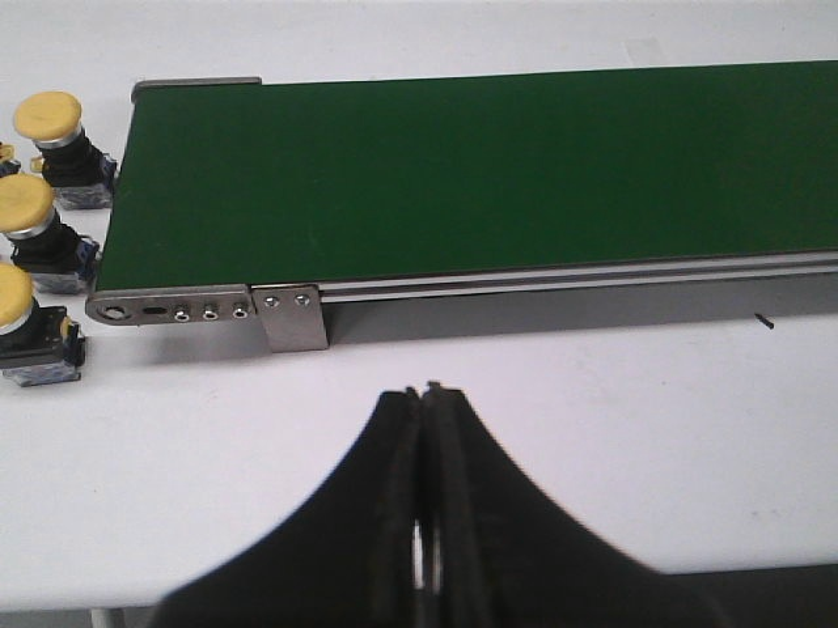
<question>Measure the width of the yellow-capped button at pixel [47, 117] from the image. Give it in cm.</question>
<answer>3.6 cm</answer>
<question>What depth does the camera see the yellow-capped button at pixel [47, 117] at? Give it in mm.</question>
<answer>377 mm</answer>
